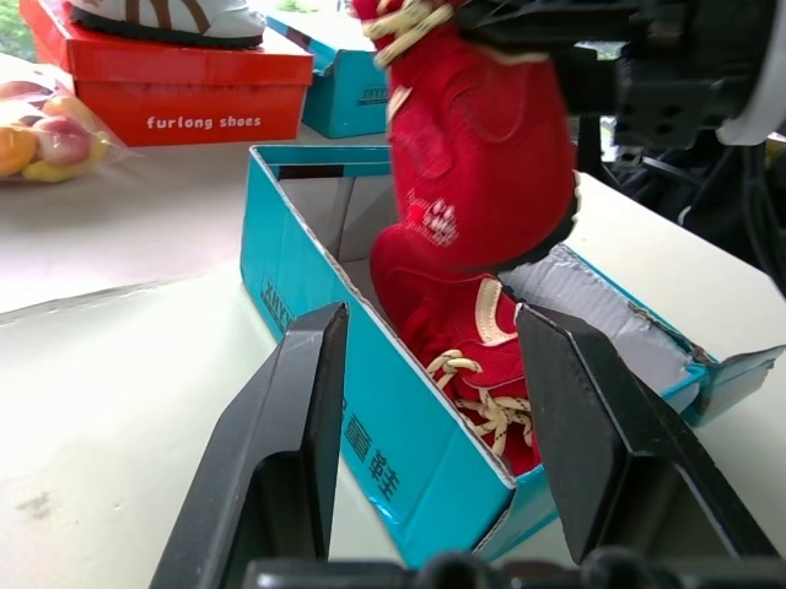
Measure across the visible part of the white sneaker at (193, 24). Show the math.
True span ≈ 14.4 cm
Endpoints: (81, 24), (264, 24)
Span in pixels = 264 − 81 = 183 px
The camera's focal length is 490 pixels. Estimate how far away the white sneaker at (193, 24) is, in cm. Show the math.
Distance = focal length × true span / span in pixels = 490 × 14.4 / 183 = 38.6 cm
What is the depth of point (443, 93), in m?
0.154
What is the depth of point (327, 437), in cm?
7.2
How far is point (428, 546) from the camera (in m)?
0.176
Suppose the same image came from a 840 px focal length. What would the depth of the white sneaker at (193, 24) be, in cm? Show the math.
Distance = focal length × true span / span in pixels = 840 × 14.4 / 183 = 66.1 cm
